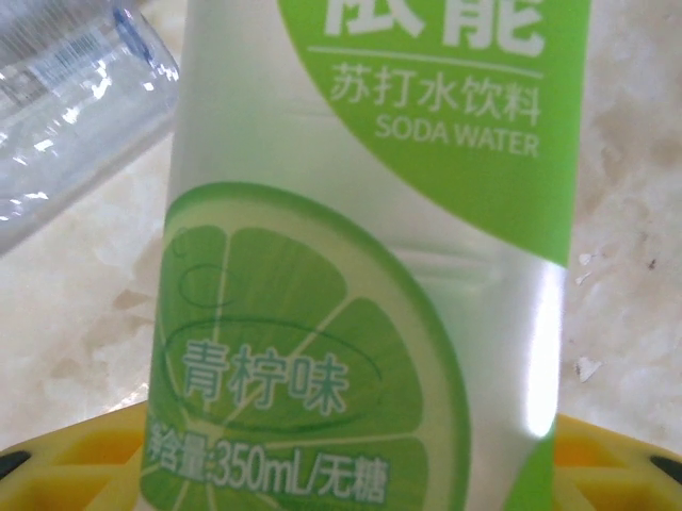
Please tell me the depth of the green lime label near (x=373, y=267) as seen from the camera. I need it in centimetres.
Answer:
4.8
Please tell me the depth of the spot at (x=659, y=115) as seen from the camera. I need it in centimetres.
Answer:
23.3
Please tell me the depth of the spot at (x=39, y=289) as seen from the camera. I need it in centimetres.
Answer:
16.9
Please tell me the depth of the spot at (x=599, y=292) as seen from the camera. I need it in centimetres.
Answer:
22.1
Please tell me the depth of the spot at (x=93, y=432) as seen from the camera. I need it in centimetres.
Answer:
7.0
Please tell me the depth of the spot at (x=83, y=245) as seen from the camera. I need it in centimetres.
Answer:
17.3
